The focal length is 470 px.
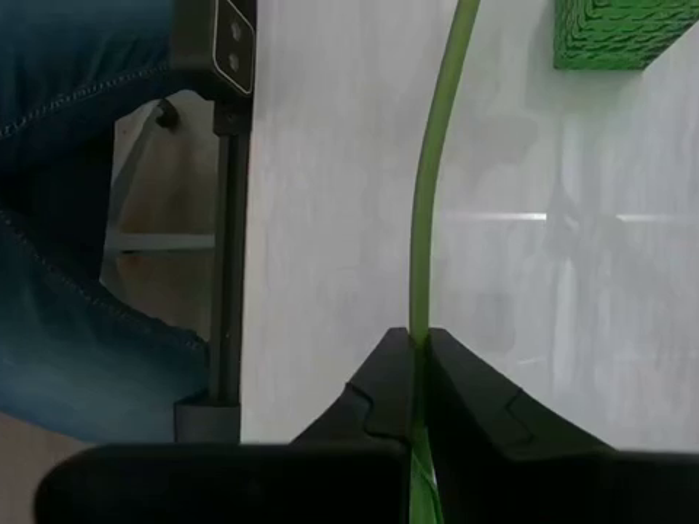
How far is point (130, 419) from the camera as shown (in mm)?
429

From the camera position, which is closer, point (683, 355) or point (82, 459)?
point (82, 459)

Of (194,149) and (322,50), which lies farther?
(194,149)

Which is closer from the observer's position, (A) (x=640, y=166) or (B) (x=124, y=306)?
(A) (x=640, y=166)

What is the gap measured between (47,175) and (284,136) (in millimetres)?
471

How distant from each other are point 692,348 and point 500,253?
0.115 meters

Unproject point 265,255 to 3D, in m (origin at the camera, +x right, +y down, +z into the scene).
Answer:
(-0.048, -0.004, 0.279)

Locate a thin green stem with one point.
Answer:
[430, 189]

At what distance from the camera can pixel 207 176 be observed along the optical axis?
1.197 m

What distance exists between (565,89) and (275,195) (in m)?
0.176

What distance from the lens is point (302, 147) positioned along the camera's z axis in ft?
0.913

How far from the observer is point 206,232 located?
1190 mm

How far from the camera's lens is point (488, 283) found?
0.854ft

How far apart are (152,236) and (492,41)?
1.055 meters

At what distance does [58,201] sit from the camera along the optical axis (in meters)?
0.614

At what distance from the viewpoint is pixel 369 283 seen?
0.270m

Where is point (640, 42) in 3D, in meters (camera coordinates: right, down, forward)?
(0.145, -0.109, 0.224)

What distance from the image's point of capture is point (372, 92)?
10.77 inches
